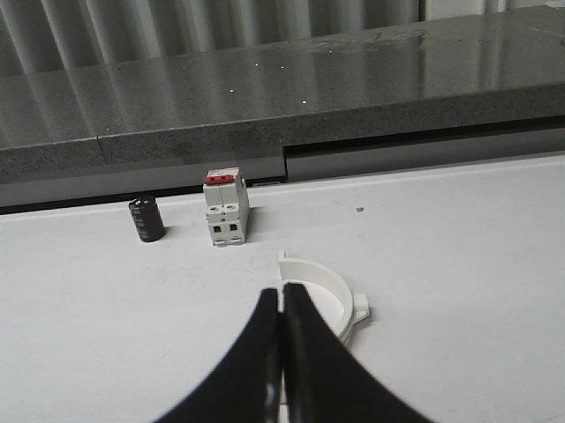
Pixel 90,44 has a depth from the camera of 1107 millimeters.
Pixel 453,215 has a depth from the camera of 463 millimeters.
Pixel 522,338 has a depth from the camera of 313 millimeters.
